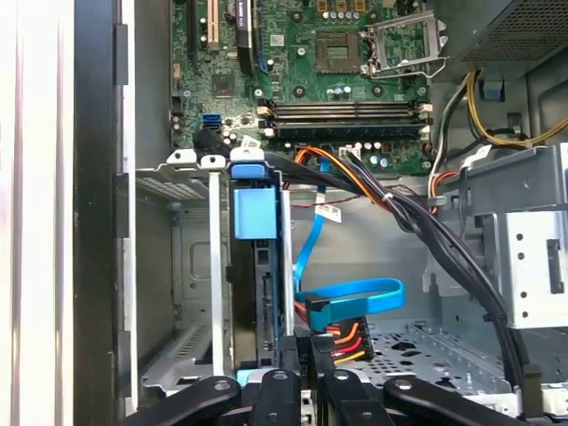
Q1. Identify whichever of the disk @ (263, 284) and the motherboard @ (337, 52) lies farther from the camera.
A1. The motherboard.

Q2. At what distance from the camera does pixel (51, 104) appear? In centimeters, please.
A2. 34.3 cm.

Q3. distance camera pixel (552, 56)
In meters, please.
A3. 0.313 m.

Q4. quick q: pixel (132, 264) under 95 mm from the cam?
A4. No.

